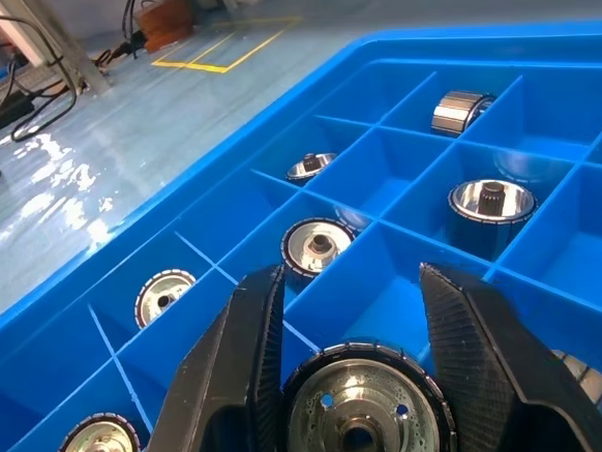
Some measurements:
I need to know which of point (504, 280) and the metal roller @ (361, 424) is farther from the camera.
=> point (504, 280)
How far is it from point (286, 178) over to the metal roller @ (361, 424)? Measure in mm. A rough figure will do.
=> approximately 176 mm
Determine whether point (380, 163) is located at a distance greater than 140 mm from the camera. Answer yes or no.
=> yes
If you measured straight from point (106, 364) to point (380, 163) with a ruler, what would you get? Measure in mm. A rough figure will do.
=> approximately 169 mm
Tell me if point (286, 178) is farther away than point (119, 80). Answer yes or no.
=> no
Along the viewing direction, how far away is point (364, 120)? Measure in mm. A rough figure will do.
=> approximately 268 mm
